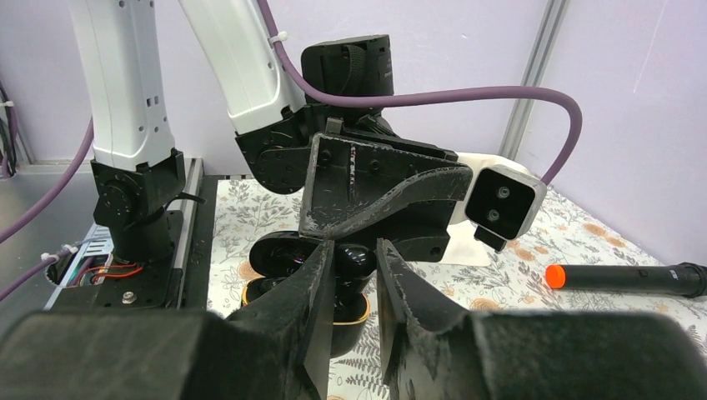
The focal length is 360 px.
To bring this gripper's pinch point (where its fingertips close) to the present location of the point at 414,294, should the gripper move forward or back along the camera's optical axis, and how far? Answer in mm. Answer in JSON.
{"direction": "back", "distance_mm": 66}

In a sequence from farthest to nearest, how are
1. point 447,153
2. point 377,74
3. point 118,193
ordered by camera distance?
point 118,193 → point 377,74 → point 447,153

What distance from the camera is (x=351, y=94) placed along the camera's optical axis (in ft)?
0.898

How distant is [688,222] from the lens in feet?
1.824

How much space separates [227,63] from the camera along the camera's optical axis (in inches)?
11.40

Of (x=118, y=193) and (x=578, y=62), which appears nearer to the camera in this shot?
(x=118, y=193)

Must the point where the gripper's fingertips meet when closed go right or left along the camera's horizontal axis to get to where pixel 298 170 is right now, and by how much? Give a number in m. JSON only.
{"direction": "left", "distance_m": 0.048}

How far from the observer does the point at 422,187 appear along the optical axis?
207 mm

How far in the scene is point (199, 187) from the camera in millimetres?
650

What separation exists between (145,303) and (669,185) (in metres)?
0.772

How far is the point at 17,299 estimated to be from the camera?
38.8 centimetres

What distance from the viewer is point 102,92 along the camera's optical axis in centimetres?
33.0

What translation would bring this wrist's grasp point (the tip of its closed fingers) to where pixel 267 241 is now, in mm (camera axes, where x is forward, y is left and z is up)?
(5, 38, 2)

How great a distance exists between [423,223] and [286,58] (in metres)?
0.177

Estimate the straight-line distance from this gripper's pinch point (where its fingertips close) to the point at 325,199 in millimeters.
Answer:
38

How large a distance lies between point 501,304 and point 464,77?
524 mm

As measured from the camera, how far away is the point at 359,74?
0.268 meters

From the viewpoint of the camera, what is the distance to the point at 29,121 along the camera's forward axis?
2.009 ft

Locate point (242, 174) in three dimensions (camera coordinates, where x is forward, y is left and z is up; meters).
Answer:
(0.732, 0.233, 0.060)

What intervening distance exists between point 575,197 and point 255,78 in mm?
715

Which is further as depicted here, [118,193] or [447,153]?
[118,193]

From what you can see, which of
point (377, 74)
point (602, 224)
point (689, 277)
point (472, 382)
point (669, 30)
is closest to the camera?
point (472, 382)

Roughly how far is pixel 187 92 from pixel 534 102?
75.1 centimetres

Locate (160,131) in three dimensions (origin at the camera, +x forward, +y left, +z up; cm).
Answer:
(37.6, 20.6, 7.6)

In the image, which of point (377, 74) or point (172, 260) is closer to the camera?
point (377, 74)

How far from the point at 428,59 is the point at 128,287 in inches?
26.08

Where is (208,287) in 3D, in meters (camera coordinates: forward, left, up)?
(0.440, 0.182, -0.103)
